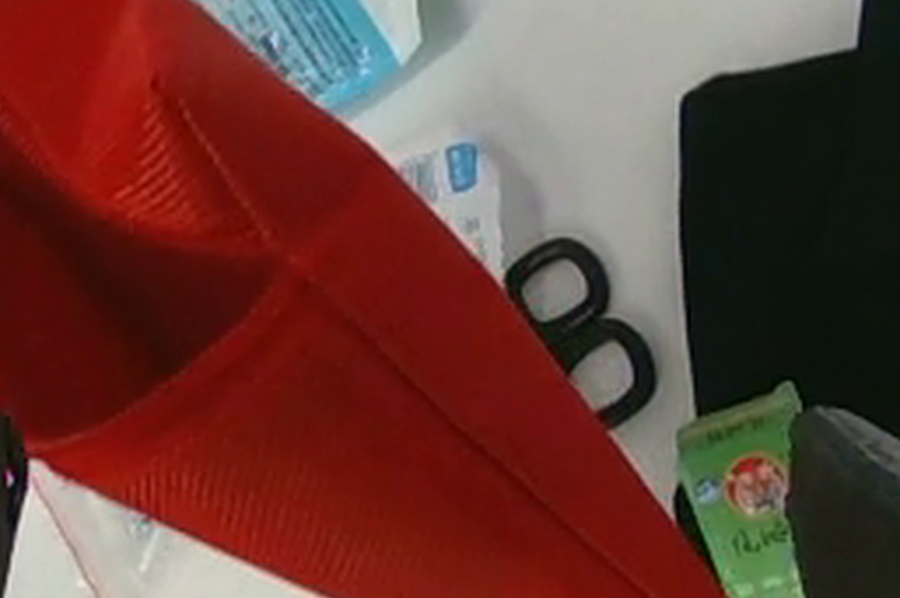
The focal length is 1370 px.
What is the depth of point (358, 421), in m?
0.162
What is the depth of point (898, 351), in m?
0.338
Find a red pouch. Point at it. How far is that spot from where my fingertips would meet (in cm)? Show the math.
Where the fingertips would meet: pixel (399, 435), depth ≈ 14.9 cm
Red pouch: pixel (302, 449), depth ≈ 16.3 cm
Ahead = object depth - fingertip depth = 16.3 - 14.9 = 1.4 cm
Right of the fingertips ≈ -1.2 cm
Down from the fingertips ≈ 0.3 cm
Distance = √(ahead² + right² + down²) = √(1.4² + (-1.2)² + 0.3²) = 1.9 cm
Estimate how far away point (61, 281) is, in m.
0.223
